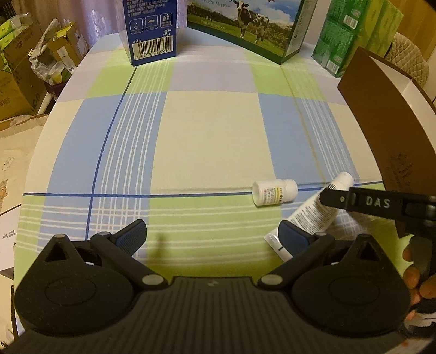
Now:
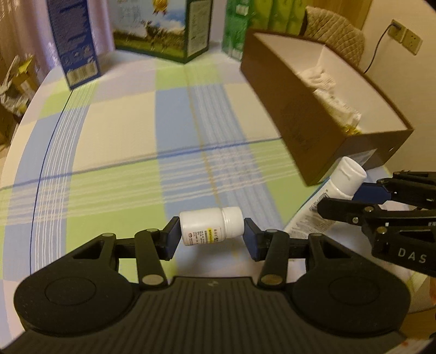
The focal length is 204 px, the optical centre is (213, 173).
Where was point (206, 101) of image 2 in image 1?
[317, 122]
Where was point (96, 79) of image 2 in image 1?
[170, 59]
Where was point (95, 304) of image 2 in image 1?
on the gripper
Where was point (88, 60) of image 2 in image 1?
[164, 33]
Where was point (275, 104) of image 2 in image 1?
[385, 145]
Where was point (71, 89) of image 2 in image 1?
[135, 65]
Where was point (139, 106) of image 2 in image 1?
[240, 109]
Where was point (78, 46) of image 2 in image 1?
[156, 12]
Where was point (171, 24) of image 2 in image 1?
[276, 14]
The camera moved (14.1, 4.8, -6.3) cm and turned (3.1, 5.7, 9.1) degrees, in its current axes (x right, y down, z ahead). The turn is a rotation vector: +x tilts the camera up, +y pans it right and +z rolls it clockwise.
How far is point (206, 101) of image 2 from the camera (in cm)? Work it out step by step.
Same point in image 1: (317, 122)
Lens distortion: too large to triangulate
Depth by eye ≈ 38.2 cm
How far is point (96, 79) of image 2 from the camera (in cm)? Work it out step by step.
Same point in image 1: (170, 59)
Lens distortion: too large to triangulate
Depth by eye ≈ 41.2 cm
